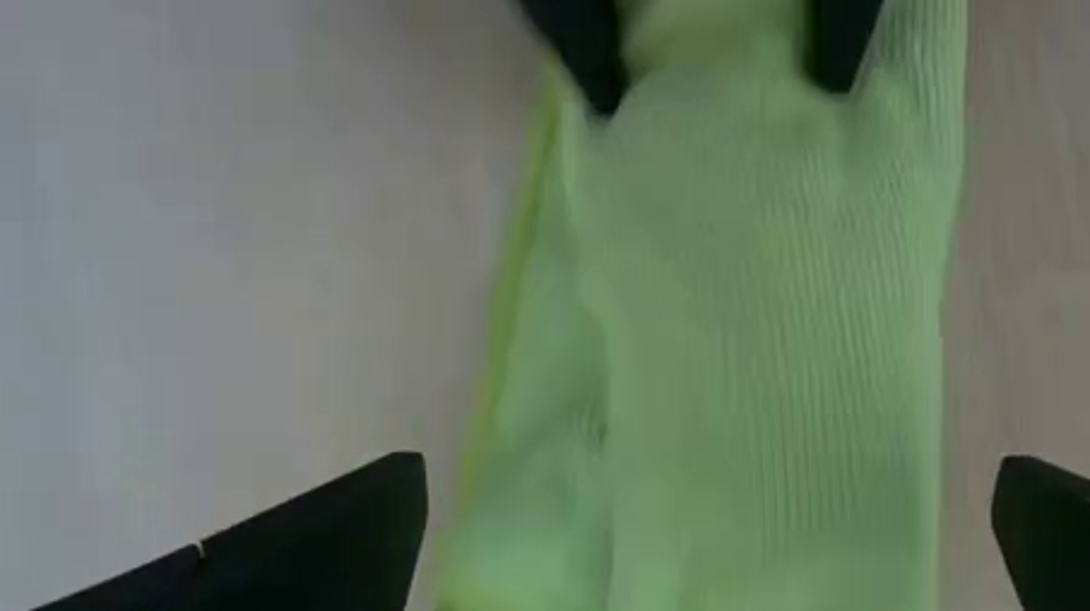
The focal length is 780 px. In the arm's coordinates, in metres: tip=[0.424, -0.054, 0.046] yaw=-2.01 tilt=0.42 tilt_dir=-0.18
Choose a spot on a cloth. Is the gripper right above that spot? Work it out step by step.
Cloth: pixel (689, 564)
Spot straight below the gripper: (719, 473)
Error right in the picture: about -0.005 m
Error up in the picture: about -0.016 m
Picture right, in the arm's axes = (cos(yaw), sin(yaw)) = (cos(-2.01), sin(-2.01)) = (-0.425, -0.905)
Picture up, in the arm's axes = (-sin(yaw), cos(yaw)) = (0.905, -0.425)
Move = error right * picture right + error up * picture up = -0.005 * (-0.425, -0.905) + (-0.016) * (0.905, -0.425) = (-0.012, 0.011) m
Goal = tip + move = (0.424, -0.054) + (-0.012, 0.011) = (0.412, -0.043) m
Distance to move = sqrt((-0.012)^2 + 0.011^2) = 0.016 m
Lined up (within 0.02 m)? 0.016 < 0.02, so yes
